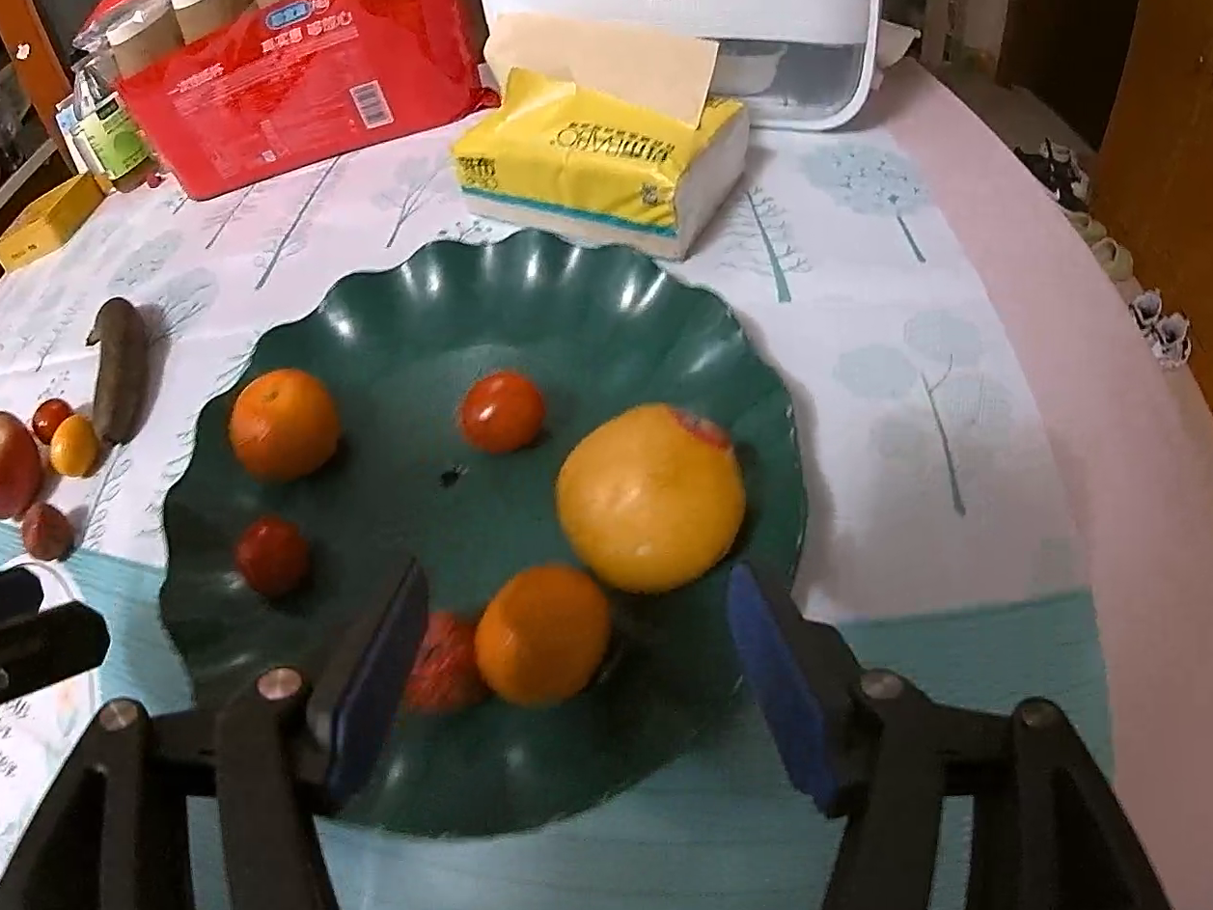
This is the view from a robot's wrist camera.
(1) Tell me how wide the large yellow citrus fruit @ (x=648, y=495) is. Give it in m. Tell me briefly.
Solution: Something like 0.050 m.
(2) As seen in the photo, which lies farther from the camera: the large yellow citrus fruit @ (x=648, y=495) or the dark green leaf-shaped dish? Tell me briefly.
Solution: The farther one is the dark green leaf-shaped dish.
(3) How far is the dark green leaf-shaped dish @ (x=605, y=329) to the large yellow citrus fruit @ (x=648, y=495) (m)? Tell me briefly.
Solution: About 0.106 m, straight-line.
